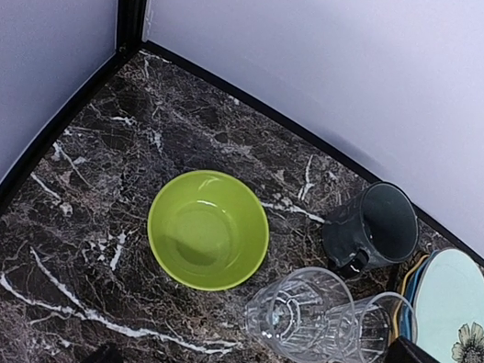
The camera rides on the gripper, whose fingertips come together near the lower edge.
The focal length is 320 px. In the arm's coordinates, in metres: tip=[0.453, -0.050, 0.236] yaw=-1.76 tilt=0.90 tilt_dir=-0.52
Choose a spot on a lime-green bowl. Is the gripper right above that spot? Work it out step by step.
Lime-green bowl: at (207, 223)
Going straight down, the gripper lands at: (172, 336)
Offset right in the picture ≈ 0.029 m
Offset up in the picture ≈ 0.115 m
Picture right, in the arm's axes = (cos(yaw), sin(yaw)) = (cos(-1.76), sin(-1.76)) = (-0.188, -0.982)
Picture up, in the arm's axes = (-sin(yaw), cos(yaw)) = (0.982, -0.188)
Move = offset right * picture right + offset up * picture up = 0.029 * (-0.188, -0.982) + 0.115 * (0.982, -0.188) = (0.107, -0.050) m
Target = tip + move = (0.453, -0.050) + (0.107, -0.050) = (0.560, -0.100) m
Length of the move = sqrt(0.107^2 + (-0.050)^2) = 0.118 m
Lined up (within 0.02 m)? 0.118 >= 0.02, so no
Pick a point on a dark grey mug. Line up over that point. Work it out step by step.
Dark grey mug: at (364, 230)
Going straight down, the gripper lands at: (172, 336)
Offset right in the picture ≈ 0.167 m
Offset up in the picture ≈ 0.098 m
Picture right, in the arm's axes = (cos(yaw), sin(yaw)) = (cos(-1.76), sin(-1.76)) = (-0.188, -0.982)
Picture up, in the arm's axes = (-sin(yaw), cos(yaw)) = (0.982, -0.188)
Move = offset right * picture right + offset up * picture up = 0.167 * (-0.188, -0.982) + 0.098 * (0.982, -0.188) = (0.065, -0.182) m
Target = tip + move = (0.453, -0.050) + (0.065, -0.182) = (0.518, -0.232) m
Length of the move = sqrt(0.065^2 + (-0.182)^2) = 0.193 m
Already lined up (within 0.02 m)? 0.193 >= 0.02, so no
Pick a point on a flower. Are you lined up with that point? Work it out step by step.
Flower: at (470, 350)
Going straight down, the gripper lands at: (172, 336)
Offset right in the picture ≈ 0.393 m
Offset up in the picture ≈ -0.060 m
Picture right, in the arm's axes = (cos(yaw), sin(yaw)) = (cos(-1.76), sin(-1.76)) = (-0.188, -0.982)
Picture up, in the arm's axes = (-sin(yaw), cos(yaw)) = (0.982, -0.188)
Move = offset right * picture right + offset up * picture up = 0.393 * (-0.188, -0.982) + (-0.060) * (0.982, -0.188) = (-0.133, -0.375) m
Target = tip + move = (0.453, -0.050) + (-0.133, -0.375) = (0.320, -0.425) m
Length of the move = sqrt((-0.133)^2 + (-0.375)^2) = 0.398 m
Lined up (within 0.02 m)? 0.398 >= 0.02, so no
